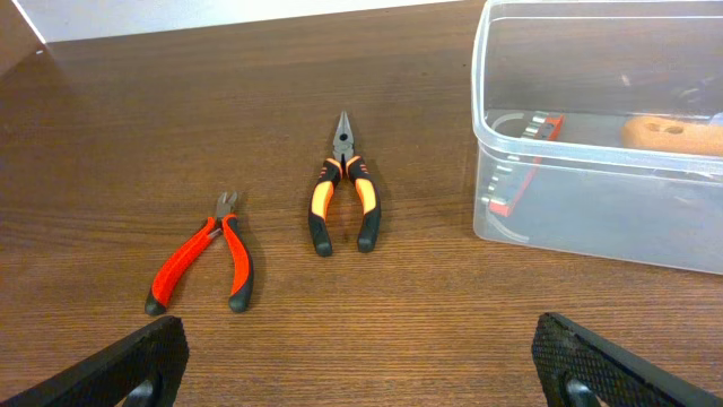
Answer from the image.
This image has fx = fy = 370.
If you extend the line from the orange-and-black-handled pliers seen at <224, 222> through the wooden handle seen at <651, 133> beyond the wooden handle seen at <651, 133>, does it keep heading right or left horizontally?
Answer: right
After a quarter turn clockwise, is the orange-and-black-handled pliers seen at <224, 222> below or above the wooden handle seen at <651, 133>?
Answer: above
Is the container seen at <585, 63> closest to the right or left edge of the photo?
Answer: right
